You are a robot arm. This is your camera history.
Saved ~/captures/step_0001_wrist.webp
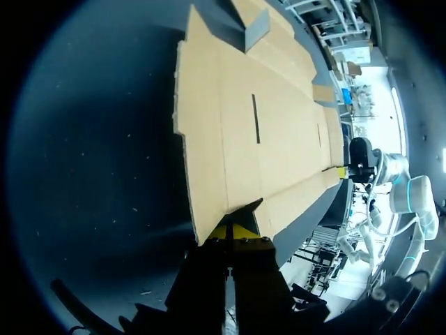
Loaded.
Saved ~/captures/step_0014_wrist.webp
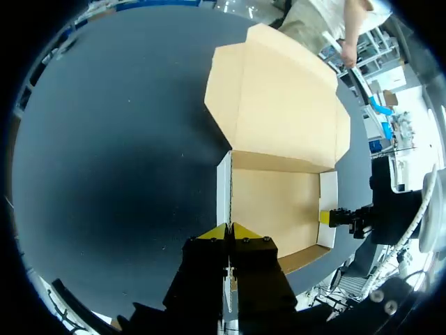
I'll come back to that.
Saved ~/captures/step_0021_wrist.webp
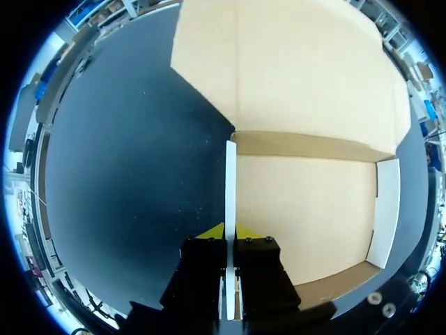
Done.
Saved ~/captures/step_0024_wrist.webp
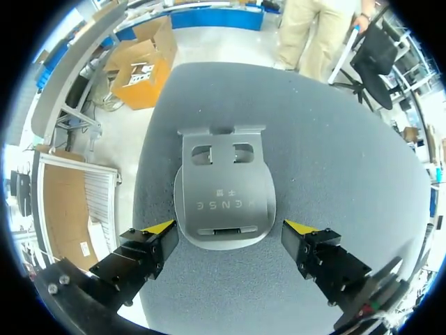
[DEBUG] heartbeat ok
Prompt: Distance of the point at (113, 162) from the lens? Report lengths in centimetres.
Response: That's 87.2cm.

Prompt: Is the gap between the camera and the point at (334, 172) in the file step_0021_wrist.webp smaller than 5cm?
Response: No

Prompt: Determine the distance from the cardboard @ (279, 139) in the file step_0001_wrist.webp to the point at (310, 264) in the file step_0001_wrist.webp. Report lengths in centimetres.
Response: approx 453.1cm

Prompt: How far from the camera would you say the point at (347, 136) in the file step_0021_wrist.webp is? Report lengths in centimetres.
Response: It's about 12.6cm away.

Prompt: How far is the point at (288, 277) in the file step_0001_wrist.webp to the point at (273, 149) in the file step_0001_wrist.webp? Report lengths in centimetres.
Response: Close to 301.7cm.

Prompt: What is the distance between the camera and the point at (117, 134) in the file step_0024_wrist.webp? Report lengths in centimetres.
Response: It's roughly 89.7cm from the lens.

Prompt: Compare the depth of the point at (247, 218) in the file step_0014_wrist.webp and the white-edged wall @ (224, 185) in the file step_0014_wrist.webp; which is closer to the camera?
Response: Going with the white-edged wall @ (224, 185) in the file step_0014_wrist.webp.

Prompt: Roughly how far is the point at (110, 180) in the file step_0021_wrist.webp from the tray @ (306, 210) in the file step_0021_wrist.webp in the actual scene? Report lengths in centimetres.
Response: About 21.2cm.

